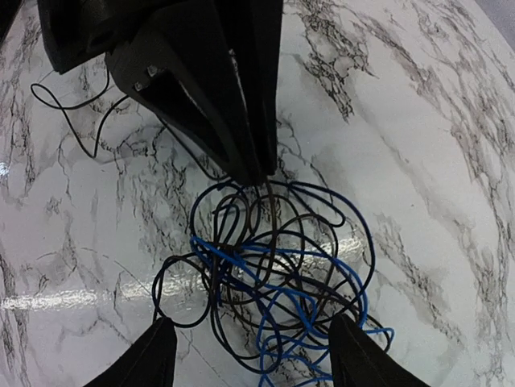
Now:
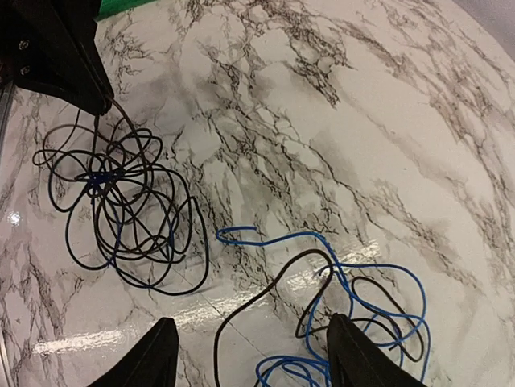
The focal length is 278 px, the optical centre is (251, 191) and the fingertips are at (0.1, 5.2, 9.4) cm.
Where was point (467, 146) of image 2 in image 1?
[481, 187]
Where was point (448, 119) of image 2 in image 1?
[467, 153]
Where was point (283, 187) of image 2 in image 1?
[274, 210]
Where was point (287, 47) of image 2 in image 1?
[302, 39]
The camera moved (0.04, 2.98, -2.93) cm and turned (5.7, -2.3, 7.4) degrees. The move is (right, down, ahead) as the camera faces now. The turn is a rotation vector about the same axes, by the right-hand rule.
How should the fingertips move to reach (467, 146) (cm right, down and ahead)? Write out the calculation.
In image 1: (481, 187)
Lens distortion: too large to triangulate
Depth ≈ 20.1 cm
Right of the camera ≈ 20.0 cm
Down from the camera ≈ -4.2 cm
From the fingertips = (right, down, depth) - fingertips = (20.0, -4.2, 20.1) - (0.1, 5.2, 9.4) = (19.9, -9.4, 10.7) cm
Would the fingertips close on that exact spot? no
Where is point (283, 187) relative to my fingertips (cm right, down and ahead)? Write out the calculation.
In image 1: (274, 210)
Lens distortion: small
With the camera's turn undone = (274, 210) rotated by (-5.7, 2.3, -7.4) degrees = (290, 234)
Disparity in y = 234 - 187 = 47 px
Pixels from centre = 234 - 191 = 43 px
Depth = (focal length · move down - pixels from centre · move ahead) / disparity = (278 · 2.98 - 43 · (-2.93)) / 47 = (828.44 - (-125.99)) / 47 = 954.43 / 47 = 20.3 cm
Right of the camera = (x - centre x) · depth / focal length = (283 - 251) · 20.3 / 278 = 2.3 cm
Down from the camera = (y - centre y) · depth / focal length = (187 - 191) · 20.3 / 278 = -0.3 cm
From the fingertips = (right, down, depth) - fingertips = (2.3, -0.3, 20.3) - (0.1, 5.2, 9.4) = (2.2, -5.5, 10.9) cm
Would the fingertips close on that exact spot? no
